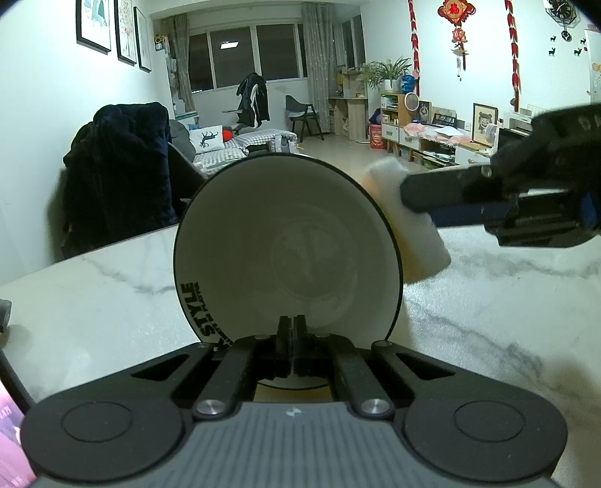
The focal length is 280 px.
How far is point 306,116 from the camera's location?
395.1 centimetres

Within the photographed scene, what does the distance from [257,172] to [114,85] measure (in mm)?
1967

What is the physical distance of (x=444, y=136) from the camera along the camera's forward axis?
90.07 inches

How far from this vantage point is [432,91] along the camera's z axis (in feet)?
8.036

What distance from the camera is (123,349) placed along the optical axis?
17.9 cm

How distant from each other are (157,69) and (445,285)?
361.7cm

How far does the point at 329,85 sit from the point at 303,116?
91.4 centimetres

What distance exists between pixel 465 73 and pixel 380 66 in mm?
1219

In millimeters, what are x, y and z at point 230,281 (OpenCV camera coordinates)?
(-31, 11, 138)

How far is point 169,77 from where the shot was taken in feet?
9.706

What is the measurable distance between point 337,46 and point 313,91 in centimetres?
99.3

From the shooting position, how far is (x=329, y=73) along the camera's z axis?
394.5 cm

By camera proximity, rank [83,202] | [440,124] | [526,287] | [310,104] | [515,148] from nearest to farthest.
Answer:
[515,148]
[526,287]
[83,202]
[440,124]
[310,104]

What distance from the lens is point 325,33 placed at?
3.520 m

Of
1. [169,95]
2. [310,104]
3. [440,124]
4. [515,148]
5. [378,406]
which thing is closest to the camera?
[378,406]

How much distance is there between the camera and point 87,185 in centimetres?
66.5

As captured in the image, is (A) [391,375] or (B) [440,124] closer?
(A) [391,375]

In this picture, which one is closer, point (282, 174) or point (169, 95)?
point (282, 174)

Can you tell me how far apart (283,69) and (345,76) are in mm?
1047

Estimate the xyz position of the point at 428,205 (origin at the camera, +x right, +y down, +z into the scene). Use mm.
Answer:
(58, -23, 109)

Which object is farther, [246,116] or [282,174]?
[246,116]

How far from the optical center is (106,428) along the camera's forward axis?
0.142 feet

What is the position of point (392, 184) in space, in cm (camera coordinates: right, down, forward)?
(4.4, -3.4, 11.6)
